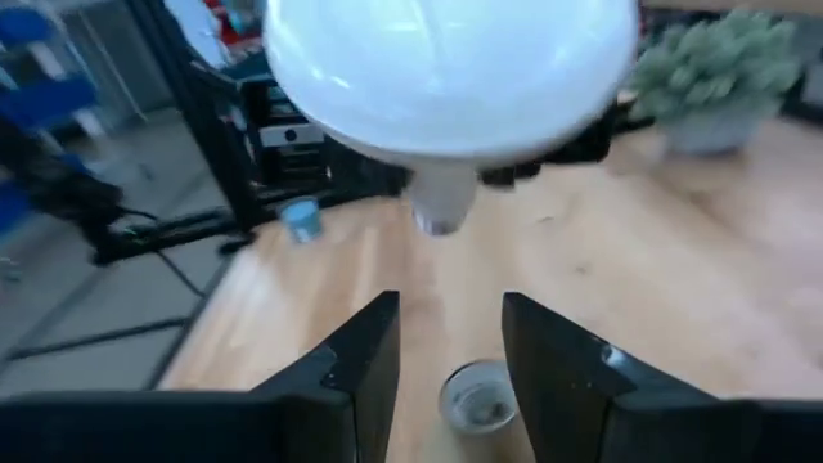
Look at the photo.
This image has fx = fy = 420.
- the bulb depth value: 10.6 centimeters.
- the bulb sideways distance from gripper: Left by 1.4 centimeters.
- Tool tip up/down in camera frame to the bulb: Up.
